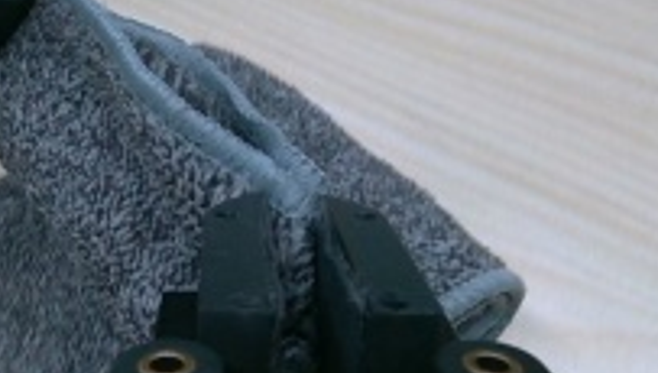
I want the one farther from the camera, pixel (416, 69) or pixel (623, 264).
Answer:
pixel (416, 69)
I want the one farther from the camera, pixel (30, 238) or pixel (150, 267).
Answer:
pixel (30, 238)
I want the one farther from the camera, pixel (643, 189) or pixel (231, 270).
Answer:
pixel (643, 189)
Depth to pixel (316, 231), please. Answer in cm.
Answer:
roughly 9.4cm
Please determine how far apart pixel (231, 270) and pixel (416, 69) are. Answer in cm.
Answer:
roughly 18.5cm
